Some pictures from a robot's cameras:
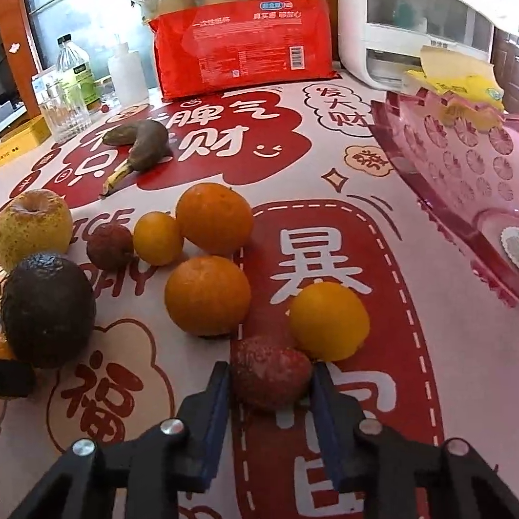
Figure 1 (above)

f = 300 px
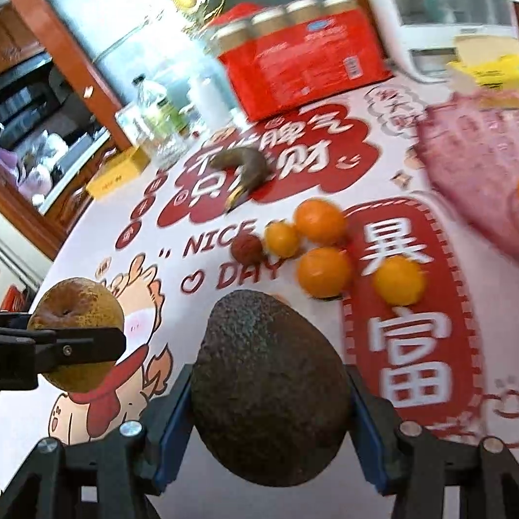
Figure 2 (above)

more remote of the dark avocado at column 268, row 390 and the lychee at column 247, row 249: the lychee
